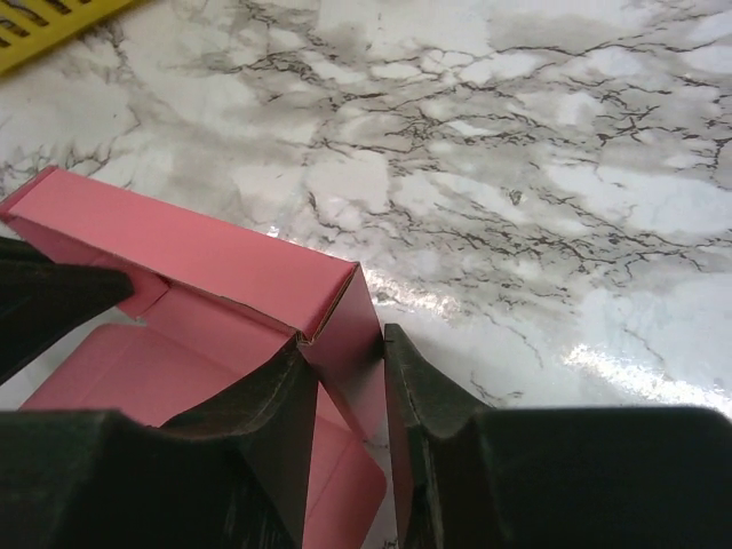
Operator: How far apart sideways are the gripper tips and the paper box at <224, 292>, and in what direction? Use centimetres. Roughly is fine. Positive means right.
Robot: -3
